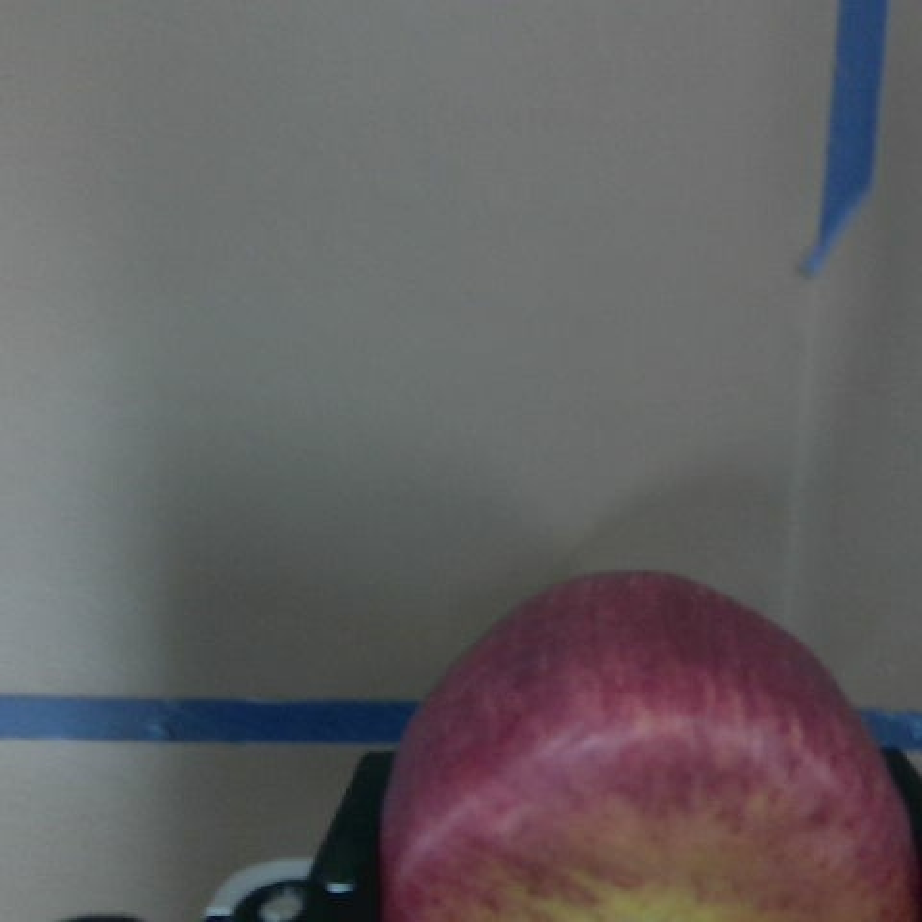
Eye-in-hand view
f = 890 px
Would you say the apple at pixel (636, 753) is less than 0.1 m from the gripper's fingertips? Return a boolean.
True

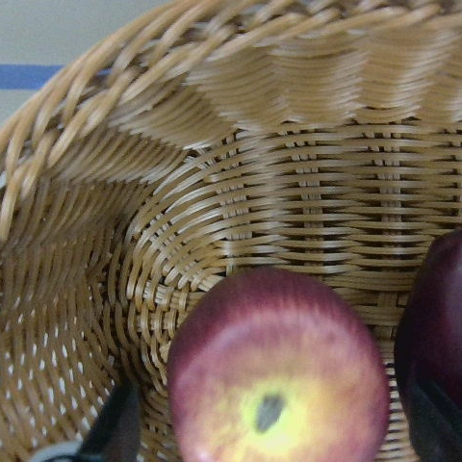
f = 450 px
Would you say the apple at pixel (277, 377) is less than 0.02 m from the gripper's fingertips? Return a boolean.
False

